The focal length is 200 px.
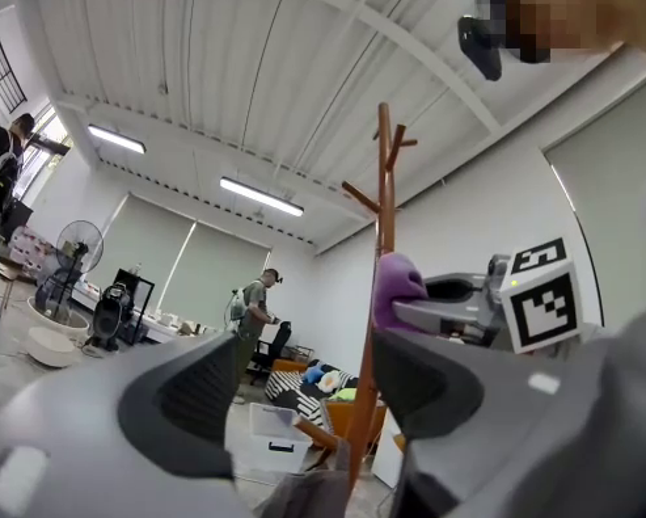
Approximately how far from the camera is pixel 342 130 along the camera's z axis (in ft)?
5.638

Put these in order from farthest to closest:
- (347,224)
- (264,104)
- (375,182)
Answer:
(347,224) → (375,182) → (264,104)

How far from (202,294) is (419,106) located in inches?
165.57

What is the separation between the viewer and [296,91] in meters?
1.375

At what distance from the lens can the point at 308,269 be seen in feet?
14.127

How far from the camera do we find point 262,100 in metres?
1.479

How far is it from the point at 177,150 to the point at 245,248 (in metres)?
2.237

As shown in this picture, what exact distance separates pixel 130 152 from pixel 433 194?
483.7 centimetres

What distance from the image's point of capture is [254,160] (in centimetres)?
216.0

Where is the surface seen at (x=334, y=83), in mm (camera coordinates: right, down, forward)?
(127, -1460, 1278)

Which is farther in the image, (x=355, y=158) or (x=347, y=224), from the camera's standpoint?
(x=347, y=224)

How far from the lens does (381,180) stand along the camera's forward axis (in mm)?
376

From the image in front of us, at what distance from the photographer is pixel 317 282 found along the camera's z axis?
13.096 feet

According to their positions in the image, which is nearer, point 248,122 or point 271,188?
point 248,122

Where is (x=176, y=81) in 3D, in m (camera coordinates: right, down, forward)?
(-1.499, -1.798, 1.224)

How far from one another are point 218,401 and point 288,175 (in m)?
2.546

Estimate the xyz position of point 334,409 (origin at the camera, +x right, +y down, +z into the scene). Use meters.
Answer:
(0.109, 1.194, 1.389)

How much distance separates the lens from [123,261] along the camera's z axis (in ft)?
8.908

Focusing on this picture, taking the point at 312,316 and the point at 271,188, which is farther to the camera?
the point at 312,316

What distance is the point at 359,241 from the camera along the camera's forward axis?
3.139 metres

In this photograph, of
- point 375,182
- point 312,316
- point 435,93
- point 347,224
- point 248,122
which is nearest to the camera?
point 435,93

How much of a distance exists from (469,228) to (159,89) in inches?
136.72

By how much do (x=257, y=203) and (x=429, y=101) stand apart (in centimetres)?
291.5
